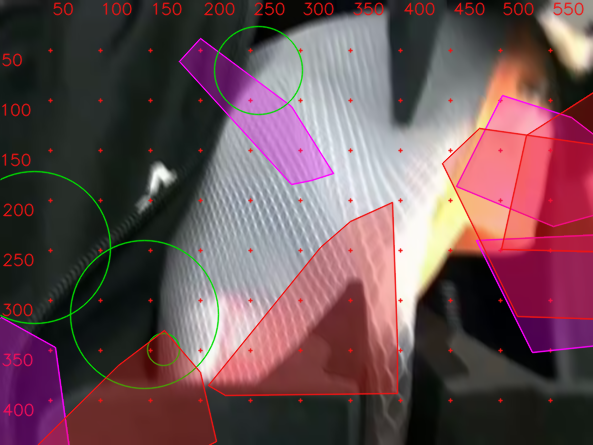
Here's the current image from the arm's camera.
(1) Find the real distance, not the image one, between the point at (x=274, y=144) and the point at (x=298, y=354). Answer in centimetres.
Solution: About 9.9 centimetres.
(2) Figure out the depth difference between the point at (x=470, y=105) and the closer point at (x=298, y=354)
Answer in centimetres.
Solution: by 6.6 centimetres
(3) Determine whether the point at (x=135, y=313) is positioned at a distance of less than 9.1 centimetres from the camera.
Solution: no
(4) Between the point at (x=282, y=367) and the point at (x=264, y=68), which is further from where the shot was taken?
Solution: The point at (x=264, y=68) is farther.
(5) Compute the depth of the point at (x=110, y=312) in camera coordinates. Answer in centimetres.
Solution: Approximately 16.9 centimetres.
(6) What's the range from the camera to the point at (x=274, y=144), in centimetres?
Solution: It's about 15.1 centimetres away.
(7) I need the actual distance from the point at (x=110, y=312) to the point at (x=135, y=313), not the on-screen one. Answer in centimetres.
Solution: Just about 0.9 centimetres.
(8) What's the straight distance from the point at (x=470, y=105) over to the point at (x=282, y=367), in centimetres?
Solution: Somewhere around 11.2 centimetres.
